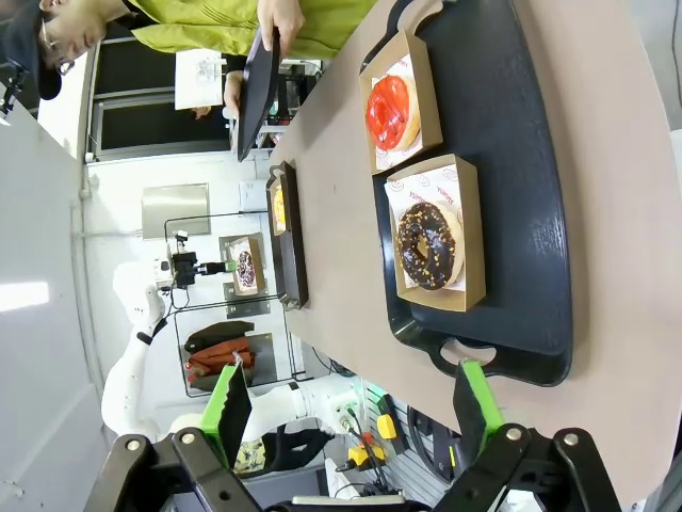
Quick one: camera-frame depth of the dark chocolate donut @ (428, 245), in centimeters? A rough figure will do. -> 38 centimeters.
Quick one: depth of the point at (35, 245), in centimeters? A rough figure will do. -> 240 centimeters.
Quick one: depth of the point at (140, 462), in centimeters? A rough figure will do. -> 8 centimeters.
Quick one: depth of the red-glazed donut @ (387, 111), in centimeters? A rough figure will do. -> 43 centimeters.
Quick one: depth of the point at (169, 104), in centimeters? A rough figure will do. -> 392 centimeters.
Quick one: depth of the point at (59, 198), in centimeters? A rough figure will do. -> 289 centimeters.
